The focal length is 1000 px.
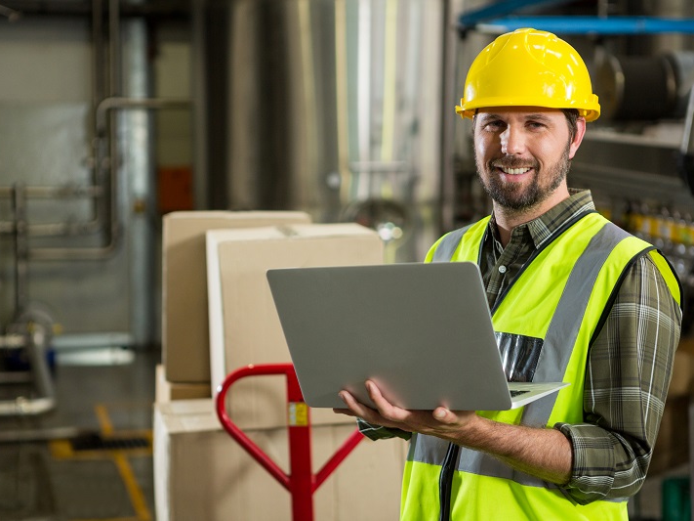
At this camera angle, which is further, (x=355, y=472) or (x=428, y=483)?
(x=355, y=472)

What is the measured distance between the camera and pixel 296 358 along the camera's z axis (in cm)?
165

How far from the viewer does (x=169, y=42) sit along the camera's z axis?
8.81 metres

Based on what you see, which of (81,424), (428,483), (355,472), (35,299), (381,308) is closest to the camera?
(381,308)

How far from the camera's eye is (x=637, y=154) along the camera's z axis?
4754mm

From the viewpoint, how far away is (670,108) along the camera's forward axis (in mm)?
4666

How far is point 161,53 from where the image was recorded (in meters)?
8.79

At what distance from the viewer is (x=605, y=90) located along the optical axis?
4690 millimetres

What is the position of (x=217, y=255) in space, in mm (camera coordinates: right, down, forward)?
(-414, -16, 3180)

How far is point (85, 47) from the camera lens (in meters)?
8.63

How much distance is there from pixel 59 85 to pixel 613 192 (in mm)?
5404

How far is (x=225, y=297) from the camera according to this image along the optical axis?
3149mm

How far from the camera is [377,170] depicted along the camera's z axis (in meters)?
6.71

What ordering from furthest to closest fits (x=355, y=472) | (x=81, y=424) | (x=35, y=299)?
1. (x=35, y=299)
2. (x=81, y=424)
3. (x=355, y=472)

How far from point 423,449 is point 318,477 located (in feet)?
3.66

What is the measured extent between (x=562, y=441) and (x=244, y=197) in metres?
5.72

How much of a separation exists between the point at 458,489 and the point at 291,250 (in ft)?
5.02

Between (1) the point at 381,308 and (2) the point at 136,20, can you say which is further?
(2) the point at 136,20

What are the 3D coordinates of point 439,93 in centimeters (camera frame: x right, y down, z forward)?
(63, -113, 678)

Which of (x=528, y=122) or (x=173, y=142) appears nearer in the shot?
(x=528, y=122)

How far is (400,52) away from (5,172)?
384cm

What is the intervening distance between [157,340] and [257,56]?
3.06 meters

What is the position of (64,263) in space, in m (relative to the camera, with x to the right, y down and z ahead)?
(-2.45, 0.03, 8.64)
